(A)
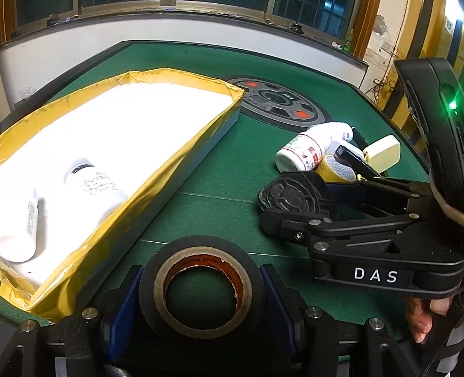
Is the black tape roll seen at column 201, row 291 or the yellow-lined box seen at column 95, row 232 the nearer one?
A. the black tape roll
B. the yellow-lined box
B
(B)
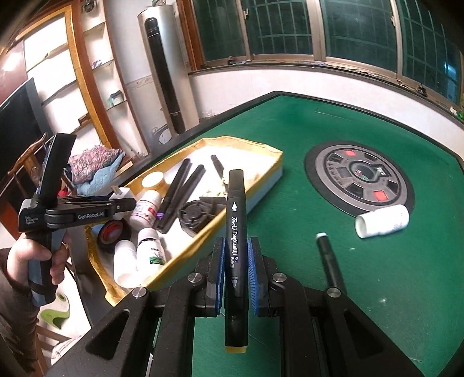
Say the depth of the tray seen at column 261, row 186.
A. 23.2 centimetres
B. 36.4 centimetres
A
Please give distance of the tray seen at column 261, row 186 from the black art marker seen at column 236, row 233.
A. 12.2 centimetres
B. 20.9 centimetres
A
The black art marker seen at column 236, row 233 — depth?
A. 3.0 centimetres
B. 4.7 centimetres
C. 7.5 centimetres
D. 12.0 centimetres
D
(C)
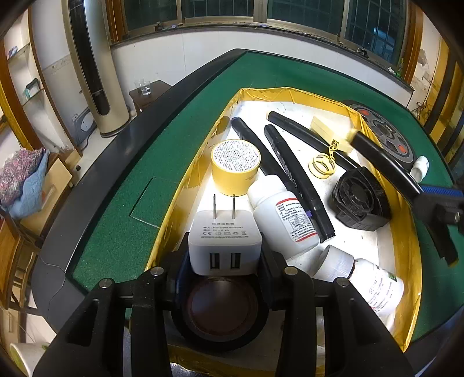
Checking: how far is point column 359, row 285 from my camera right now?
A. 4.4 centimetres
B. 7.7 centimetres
B
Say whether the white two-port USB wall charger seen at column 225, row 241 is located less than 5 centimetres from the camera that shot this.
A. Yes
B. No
B
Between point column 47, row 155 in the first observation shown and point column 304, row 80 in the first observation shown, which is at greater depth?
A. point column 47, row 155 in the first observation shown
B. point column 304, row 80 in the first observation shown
B
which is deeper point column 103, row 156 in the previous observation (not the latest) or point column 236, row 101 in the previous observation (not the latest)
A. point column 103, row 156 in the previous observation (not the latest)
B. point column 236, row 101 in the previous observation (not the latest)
B
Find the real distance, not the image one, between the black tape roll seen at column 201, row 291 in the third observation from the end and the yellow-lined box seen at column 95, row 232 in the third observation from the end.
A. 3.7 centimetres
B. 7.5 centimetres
B
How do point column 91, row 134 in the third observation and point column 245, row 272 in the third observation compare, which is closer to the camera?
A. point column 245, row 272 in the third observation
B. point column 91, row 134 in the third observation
A
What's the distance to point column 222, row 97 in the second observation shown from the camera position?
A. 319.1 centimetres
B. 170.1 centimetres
B
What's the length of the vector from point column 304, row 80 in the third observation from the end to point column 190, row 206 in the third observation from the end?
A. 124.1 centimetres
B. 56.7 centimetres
B
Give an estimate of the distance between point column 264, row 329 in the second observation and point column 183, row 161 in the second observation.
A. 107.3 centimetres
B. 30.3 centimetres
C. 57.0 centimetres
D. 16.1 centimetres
B
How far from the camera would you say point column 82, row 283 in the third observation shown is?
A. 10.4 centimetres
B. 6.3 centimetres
A
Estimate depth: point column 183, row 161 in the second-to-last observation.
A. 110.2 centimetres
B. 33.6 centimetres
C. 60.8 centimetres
B
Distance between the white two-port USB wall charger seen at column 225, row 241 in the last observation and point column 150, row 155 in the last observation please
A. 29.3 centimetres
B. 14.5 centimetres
B
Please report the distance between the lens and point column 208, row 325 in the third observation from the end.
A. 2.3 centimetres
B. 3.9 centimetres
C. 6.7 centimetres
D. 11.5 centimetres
D
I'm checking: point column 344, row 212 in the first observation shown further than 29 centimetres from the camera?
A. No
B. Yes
A
